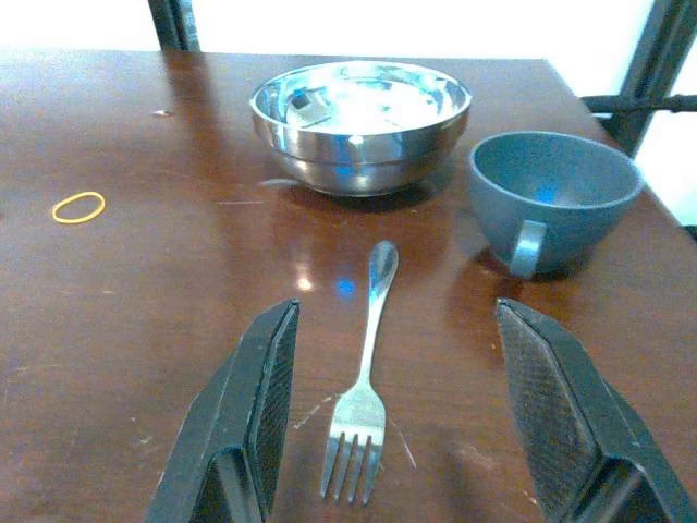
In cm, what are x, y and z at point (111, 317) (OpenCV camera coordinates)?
(-14.2, 3.6, 26.4)

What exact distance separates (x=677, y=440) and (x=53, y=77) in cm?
76.1

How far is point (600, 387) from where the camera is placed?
75 mm

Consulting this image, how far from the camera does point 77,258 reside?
306 millimetres

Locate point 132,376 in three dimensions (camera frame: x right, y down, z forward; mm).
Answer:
(-114, 63, 233)

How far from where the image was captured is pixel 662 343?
24.9 centimetres

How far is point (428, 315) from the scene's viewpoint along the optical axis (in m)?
0.266

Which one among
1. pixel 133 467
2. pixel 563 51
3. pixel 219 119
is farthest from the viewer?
pixel 563 51

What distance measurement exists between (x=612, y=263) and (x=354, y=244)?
0.584 ft

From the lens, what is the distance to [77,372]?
23.5 cm

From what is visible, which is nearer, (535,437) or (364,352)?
(535,437)

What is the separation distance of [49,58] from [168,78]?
8.64 inches

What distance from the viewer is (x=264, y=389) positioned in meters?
0.076

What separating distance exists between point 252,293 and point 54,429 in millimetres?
121

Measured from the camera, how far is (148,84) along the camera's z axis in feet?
1.941

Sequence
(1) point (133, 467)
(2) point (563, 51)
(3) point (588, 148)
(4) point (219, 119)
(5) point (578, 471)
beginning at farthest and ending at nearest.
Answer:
(2) point (563, 51) → (4) point (219, 119) → (3) point (588, 148) → (1) point (133, 467) → (5) point (578, 471)

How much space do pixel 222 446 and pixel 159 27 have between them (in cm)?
83.3

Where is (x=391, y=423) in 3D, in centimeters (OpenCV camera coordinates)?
(2.0, 7.9, 21.0)

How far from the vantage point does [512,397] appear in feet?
0.336

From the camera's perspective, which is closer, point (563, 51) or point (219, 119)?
point (219, 119)

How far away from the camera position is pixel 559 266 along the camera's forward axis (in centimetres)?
28.5

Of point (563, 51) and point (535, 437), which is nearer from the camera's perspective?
point (535, 437)

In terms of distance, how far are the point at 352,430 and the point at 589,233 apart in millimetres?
170
